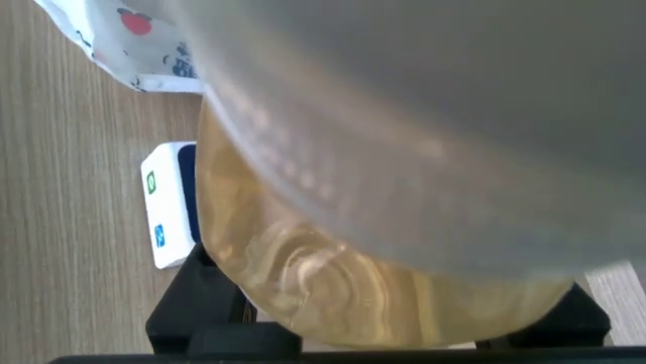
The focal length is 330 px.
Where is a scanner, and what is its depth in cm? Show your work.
Location: (166, 218)
Opposite edges: (167, 143), (172, 266)
Span in pixels = √((172 - 167)² + (266 - 143)²) = 123 px
Actual span ≈ 9.7 cm
Distance from the camera = focal length × actual span / span in pixels = 330 × 9.7 / 123 = 26.0 cm
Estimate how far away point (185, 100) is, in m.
0.347
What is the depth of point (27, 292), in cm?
22.4
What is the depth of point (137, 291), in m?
0.263
